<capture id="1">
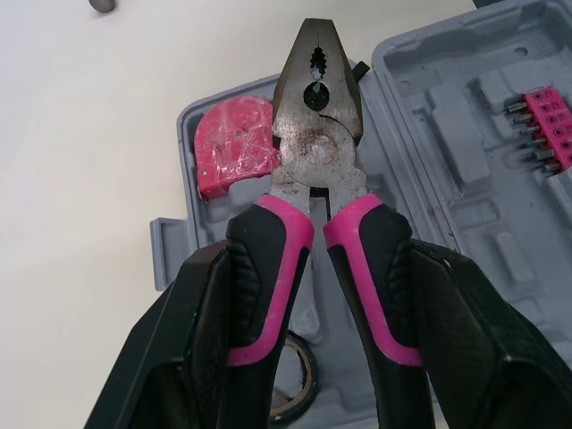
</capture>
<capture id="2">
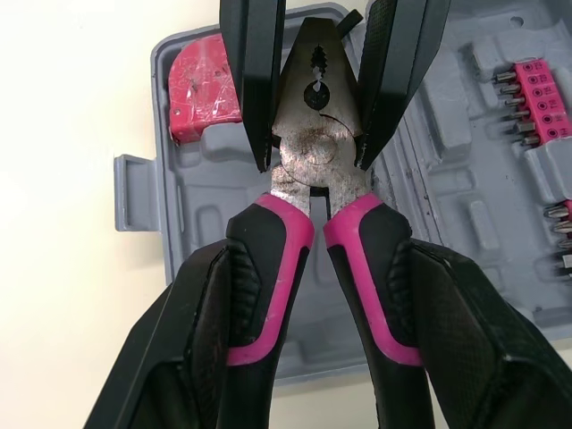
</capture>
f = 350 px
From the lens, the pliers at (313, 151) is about 0.096 m away.
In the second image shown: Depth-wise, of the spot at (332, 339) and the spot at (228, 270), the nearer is the spot at (228, 270).
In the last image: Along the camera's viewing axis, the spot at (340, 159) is 0.096 m out.
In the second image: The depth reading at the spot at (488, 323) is 0.059 m.
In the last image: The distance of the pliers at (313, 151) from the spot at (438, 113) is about 0.118 m.
